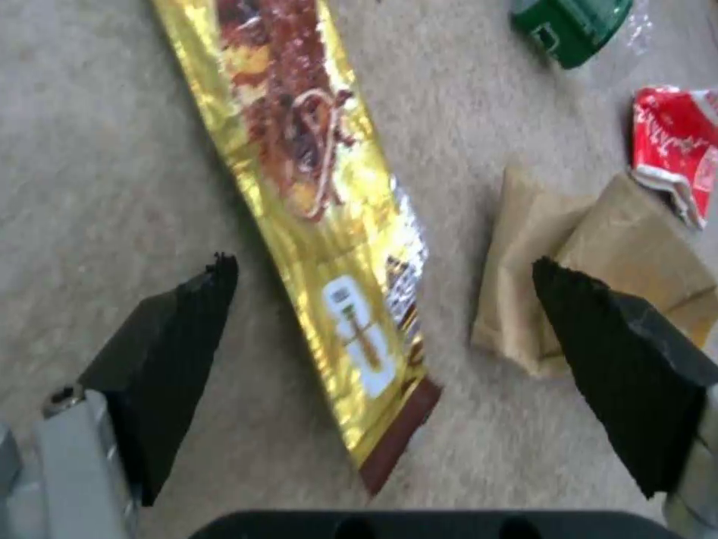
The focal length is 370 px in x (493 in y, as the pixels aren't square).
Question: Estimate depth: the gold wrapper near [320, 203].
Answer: Roughly 5.2 in from the viewpoint.

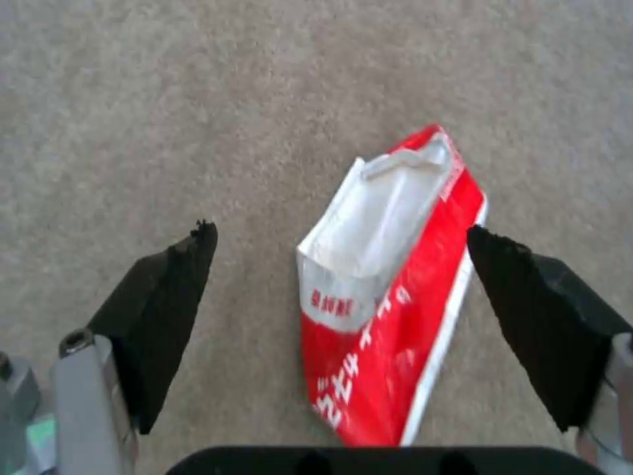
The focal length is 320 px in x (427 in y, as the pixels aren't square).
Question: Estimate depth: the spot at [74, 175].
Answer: Roughly 7.0 in from the viewpoint.

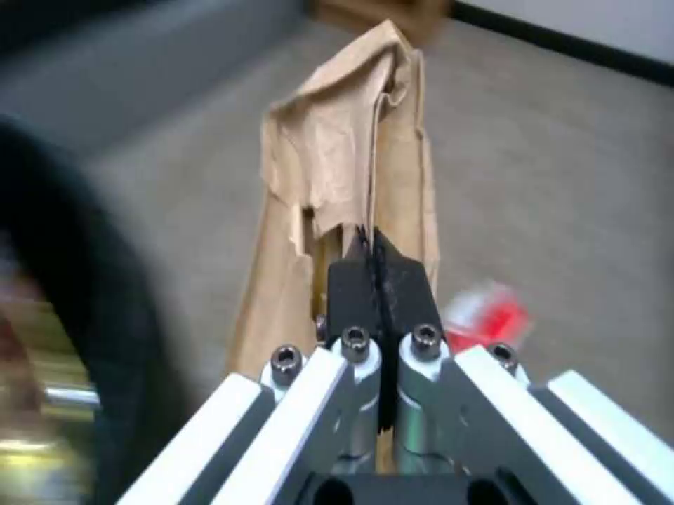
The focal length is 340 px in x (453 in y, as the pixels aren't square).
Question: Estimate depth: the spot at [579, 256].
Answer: Roughly 26.6 in from the viewpoint.

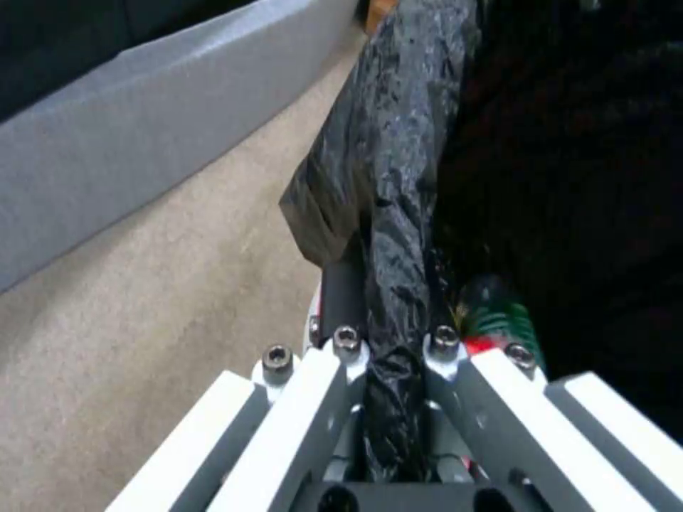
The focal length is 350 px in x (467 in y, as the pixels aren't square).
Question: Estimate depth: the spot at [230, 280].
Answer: Roughly 21.3 in from the viewpoint.

